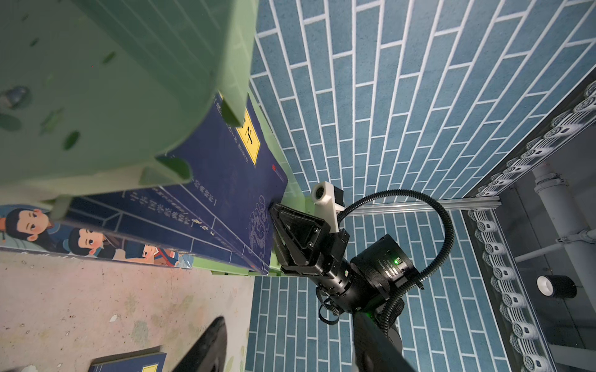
The distance from the camera to the spot at pixel 331,121 is 51 cm.
Comparing how far the spot at pixel 372,66 and the spot at pixel 474,351 are from the camera, the nearer is the spot at pixel 372,66.
Measured point to point, the spot at pixel 95,321 and the spot at pixel 331,121 are 57 cm apart.
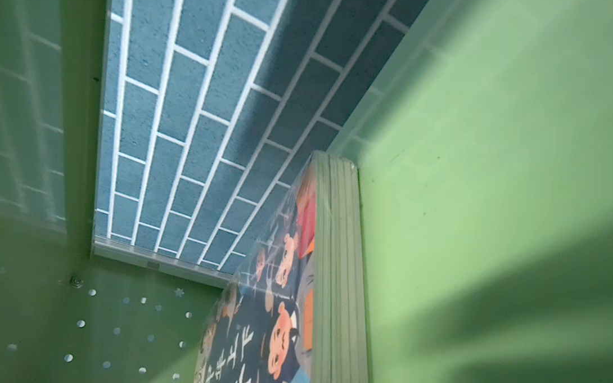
The distance from the camera to the spot at pixel 149,275 is 39 cm.
Comparing how far the spot at pixel 74,351 and the spot at pixel 111,68 are from the camera, the nearer is the spot at pixel 74,351.
Measured point to point, the spot at pixel 149,275 and the spot at pixel 349,10 are 31 cm apart.
